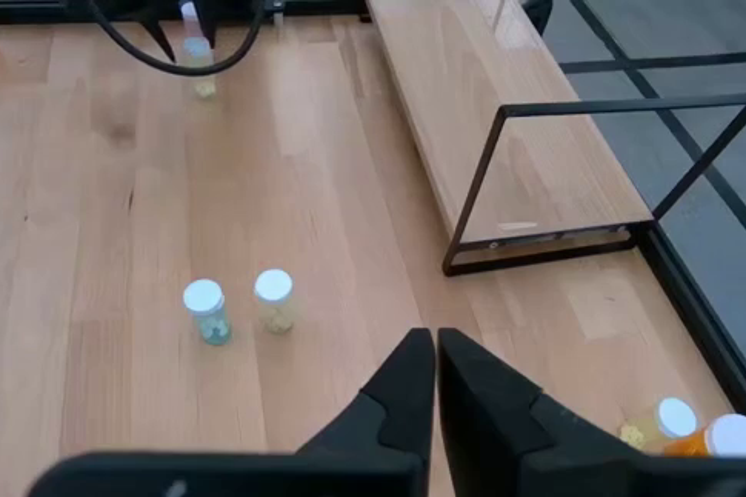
Question: Left or right: where is the white cap located at (202, 293) relative to the jaws?
Answer: left

Question: Along the line the hand is pointing, how far ahead of the fingertips does the white cap located at (202, 293) lie in mm? Number only.
Answer: 229

